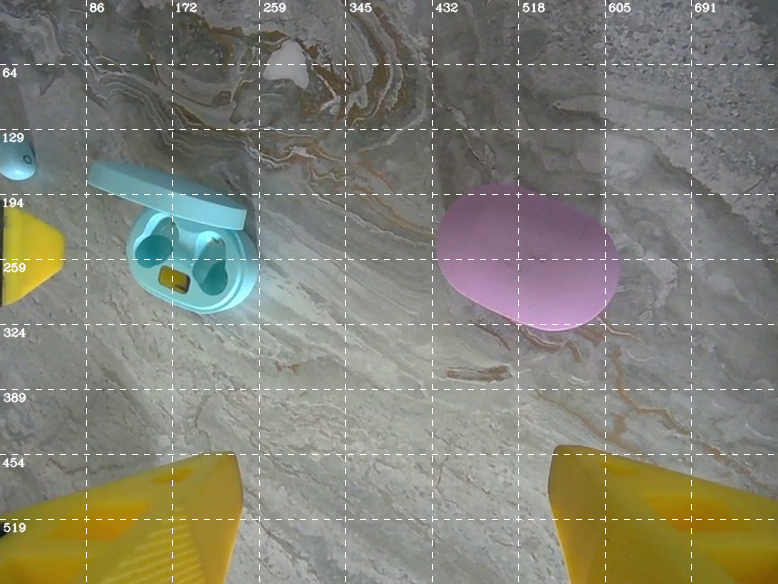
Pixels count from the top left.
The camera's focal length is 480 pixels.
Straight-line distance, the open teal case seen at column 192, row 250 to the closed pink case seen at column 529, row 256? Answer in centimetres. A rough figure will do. 13 cm
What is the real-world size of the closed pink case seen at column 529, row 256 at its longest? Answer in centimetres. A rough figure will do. 6 cm
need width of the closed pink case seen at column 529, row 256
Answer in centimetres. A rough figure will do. 4 cm
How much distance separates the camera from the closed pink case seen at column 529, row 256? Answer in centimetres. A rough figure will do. 15 cm
